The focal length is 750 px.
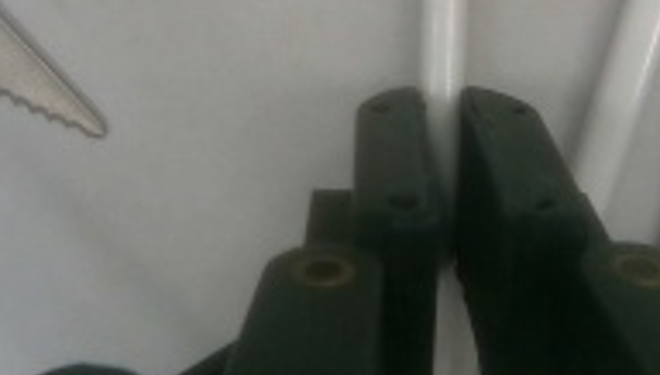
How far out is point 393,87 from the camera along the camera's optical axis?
0.352 ft

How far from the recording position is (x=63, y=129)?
11.8cm

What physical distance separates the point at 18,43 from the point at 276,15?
41mm

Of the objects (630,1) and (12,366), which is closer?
(630,1)

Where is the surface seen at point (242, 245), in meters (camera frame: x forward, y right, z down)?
(0.118, -0.013, 0.009)

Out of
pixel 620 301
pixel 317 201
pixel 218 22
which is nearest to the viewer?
pixel 620 301

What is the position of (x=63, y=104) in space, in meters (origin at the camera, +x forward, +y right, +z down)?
(0.117, -0.041, -0.013)

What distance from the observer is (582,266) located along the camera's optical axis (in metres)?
0.068

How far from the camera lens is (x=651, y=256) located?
0.069 m

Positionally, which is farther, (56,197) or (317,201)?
(56,197)

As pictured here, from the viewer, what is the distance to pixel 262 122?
0.113 metres

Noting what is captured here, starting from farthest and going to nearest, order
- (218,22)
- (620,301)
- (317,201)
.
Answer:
(218,22) > (317,201) > (620,301)

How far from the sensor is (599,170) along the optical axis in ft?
0.348

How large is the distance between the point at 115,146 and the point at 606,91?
7.4cm

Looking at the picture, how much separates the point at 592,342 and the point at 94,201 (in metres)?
0.082

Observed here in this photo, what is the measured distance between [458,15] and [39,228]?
74 millimetres

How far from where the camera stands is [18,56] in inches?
4.58

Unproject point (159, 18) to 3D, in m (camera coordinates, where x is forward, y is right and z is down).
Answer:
(0.112, -0.026, -0.026)

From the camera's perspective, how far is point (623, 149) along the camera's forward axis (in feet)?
0.347

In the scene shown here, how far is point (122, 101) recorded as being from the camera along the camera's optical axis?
116 millimetres

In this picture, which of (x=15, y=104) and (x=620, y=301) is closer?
(x=620, y=301)

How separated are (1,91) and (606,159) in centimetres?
9.3
